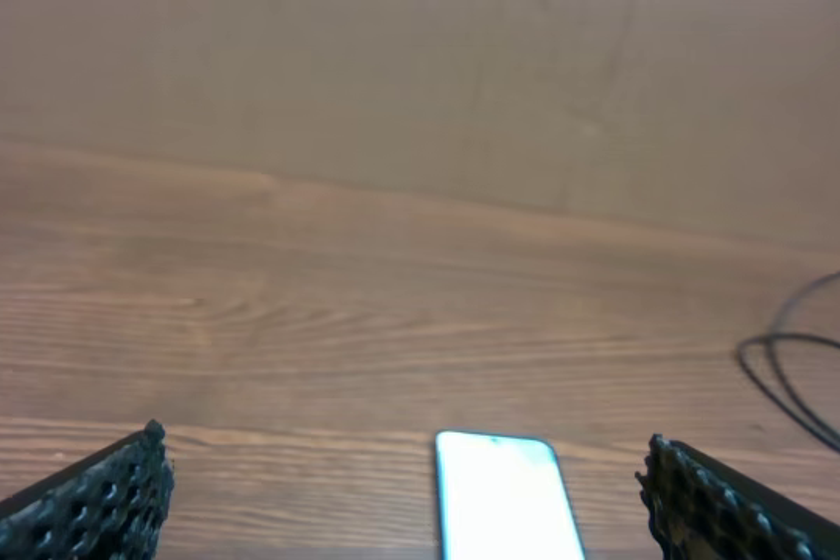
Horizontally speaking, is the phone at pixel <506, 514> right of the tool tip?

yes

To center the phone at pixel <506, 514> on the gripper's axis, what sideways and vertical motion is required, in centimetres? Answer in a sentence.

Go 5.3 centimetres right and 16.8 centimetres down.

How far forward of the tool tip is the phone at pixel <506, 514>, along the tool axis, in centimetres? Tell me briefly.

Around 12.4 centimetres forward.

